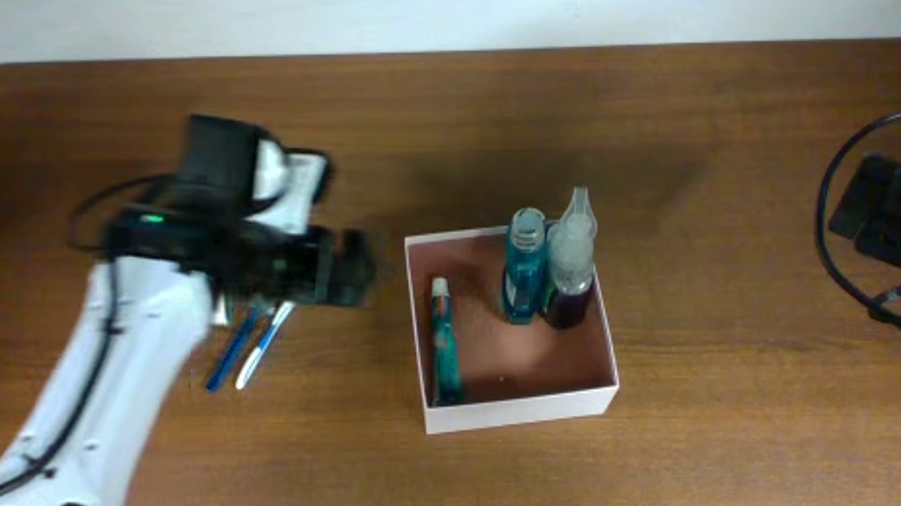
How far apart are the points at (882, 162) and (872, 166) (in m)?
0.007
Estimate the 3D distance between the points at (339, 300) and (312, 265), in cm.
3.8
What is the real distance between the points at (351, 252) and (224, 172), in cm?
15.2
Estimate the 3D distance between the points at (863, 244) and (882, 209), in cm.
2.9
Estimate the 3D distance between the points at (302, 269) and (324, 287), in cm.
2.3
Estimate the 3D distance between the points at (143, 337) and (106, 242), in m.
0.086
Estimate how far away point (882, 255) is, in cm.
65.6
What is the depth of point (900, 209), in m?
0.639
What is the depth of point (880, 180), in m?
0.655
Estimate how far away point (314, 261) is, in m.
0.727
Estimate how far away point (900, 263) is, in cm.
65.3
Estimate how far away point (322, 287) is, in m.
0.725
